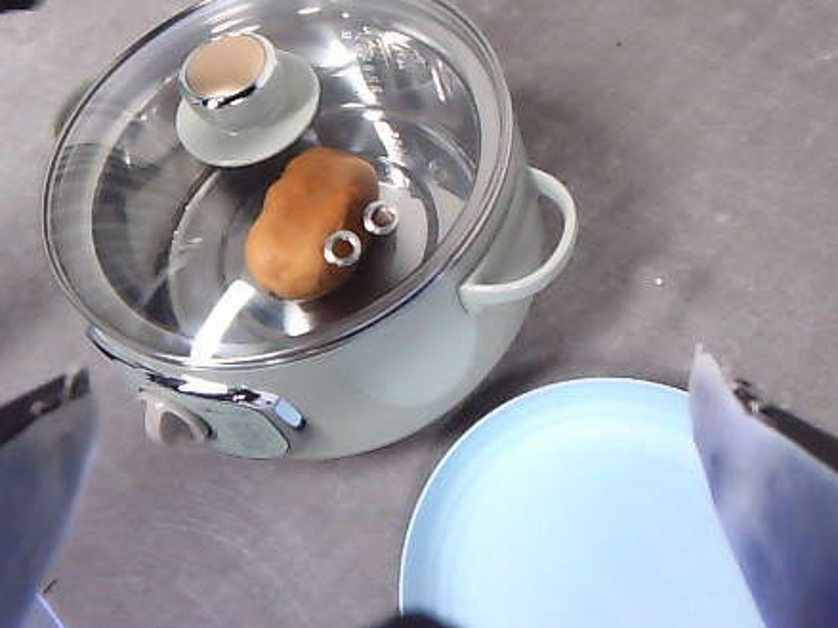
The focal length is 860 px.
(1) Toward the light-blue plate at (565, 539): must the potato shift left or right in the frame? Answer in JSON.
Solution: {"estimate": "right"}
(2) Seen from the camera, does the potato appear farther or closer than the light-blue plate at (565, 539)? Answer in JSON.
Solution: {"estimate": "farther"}
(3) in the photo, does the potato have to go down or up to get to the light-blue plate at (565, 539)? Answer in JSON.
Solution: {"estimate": "down"}
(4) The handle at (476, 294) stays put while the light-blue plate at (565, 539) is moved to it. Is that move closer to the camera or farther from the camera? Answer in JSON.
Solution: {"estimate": "farther"}
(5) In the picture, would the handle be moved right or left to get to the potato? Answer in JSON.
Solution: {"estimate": "left"}
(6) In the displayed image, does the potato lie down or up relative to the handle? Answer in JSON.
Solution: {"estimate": "up"}
